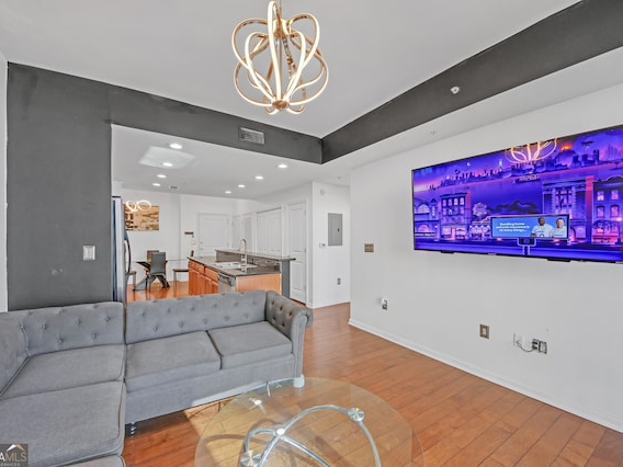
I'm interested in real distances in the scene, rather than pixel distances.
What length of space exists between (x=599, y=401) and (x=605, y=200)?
1473 mm

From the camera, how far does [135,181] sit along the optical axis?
526cm

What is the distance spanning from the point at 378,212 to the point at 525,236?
1773mm

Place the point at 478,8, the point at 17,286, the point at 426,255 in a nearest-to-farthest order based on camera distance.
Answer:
the point at 478,8
the point at 17,286
the point at 426,255

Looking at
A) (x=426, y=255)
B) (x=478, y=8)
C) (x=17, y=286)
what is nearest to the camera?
(x=478, y=8)

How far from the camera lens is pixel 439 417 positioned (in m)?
2.05

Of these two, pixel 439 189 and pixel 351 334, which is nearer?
pixel 439 189

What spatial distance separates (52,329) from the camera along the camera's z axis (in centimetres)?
203

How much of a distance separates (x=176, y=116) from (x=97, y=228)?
1340 mm

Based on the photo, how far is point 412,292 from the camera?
3.31m

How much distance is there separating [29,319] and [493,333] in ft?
12.7

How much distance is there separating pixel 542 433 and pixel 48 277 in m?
4.04

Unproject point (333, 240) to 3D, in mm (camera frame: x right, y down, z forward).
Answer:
(435, 141, 5281)

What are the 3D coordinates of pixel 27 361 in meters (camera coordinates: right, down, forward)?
(-1.97, 0.89, 1.87)

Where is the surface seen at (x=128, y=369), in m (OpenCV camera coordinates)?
(-1.24, 0.93, 1.83)

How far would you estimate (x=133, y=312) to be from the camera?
2.33 meters

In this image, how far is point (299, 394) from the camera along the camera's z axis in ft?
6.01

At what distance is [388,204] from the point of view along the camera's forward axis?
3581 millimetres

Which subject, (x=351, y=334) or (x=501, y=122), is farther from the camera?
(x=351, y=334)

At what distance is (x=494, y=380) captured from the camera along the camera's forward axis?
2.54 metres

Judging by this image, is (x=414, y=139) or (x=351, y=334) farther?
(x=351, y=334)

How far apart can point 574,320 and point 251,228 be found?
21.1 feet

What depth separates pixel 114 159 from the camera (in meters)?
3.65
